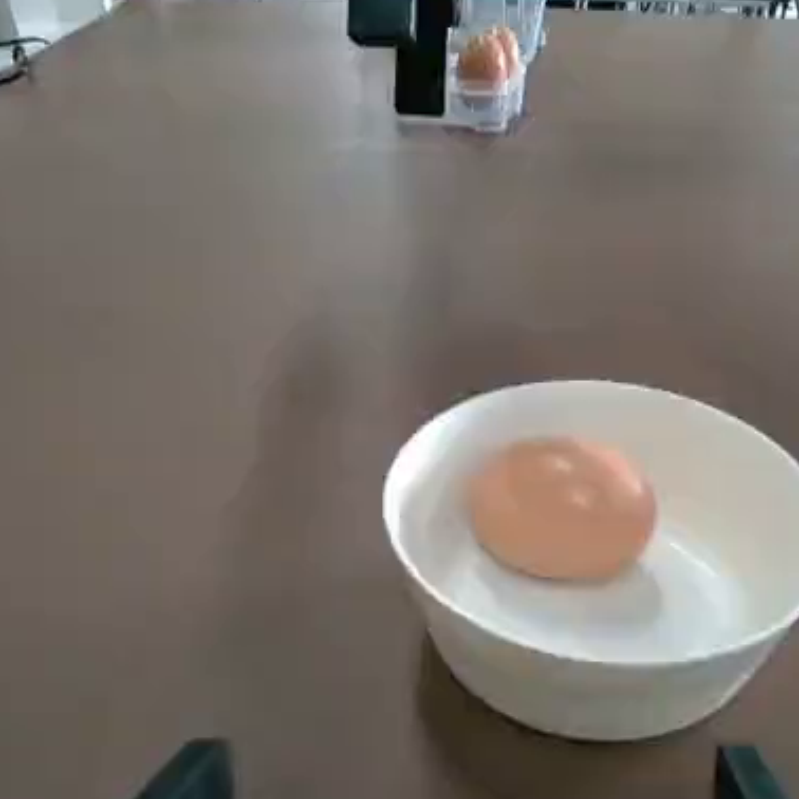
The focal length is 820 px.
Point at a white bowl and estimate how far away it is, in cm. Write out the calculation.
Pixel: (721, 575)
Edge pixels: (443, 413), (749, 675)
Apparent size = √((749 - 443)² + (675 - 413)²) = 403 px
Actual size ≈ 11.4 cm
Distance = focal length × actual size / apparent size = 820 × 11.4 / 403 = 23.2 cm
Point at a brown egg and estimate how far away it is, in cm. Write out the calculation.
Pixel: (563, 508)
Edge pixels: (470, 509), (656, 509)
Apparent size = 656 - 470 = 186 px
Actual size ≈ 5.6 cm
Distance = focal length × actual size / apparent size = 820 × 5.6 / 186 = 24.7 cm
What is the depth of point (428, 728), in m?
0.218
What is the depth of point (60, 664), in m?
0.229
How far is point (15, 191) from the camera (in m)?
0.532
